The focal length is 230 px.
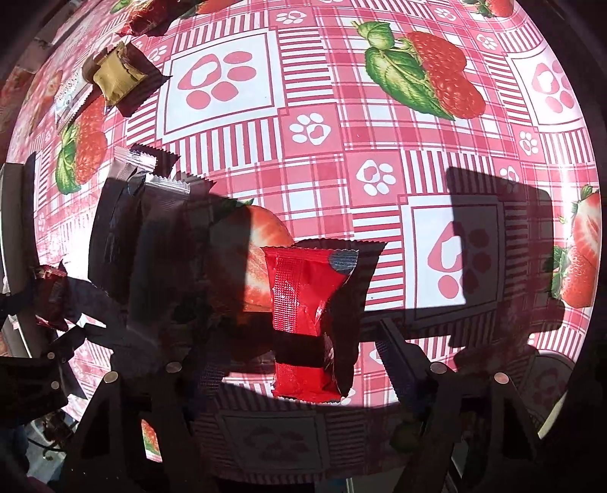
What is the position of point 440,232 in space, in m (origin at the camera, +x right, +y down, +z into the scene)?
(0.071, -0.014, 0.108)

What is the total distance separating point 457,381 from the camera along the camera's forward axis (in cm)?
6.2

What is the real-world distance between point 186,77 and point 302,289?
0.465 ft

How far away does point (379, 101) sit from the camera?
9.8cm

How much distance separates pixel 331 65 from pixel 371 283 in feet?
0.393

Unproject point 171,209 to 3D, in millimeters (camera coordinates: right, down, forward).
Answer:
(-68, -25, 102)

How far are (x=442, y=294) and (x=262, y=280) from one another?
0.098 metres

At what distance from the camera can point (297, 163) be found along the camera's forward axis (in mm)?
105

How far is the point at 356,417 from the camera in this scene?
128 millimetres

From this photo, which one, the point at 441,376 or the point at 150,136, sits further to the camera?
the point at 150,136

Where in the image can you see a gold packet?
(113,76)

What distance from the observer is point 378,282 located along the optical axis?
0.114 meters

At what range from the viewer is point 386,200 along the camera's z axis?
107 millimetres

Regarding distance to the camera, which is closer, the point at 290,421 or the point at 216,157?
the point at 216,157

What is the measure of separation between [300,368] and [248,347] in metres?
0.034

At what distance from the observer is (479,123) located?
0.096 meters

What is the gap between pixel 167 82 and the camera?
97 millimetres

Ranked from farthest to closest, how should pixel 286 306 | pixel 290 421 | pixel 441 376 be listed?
pixel 290 421 > pixel 286 306 > pixel 441 376
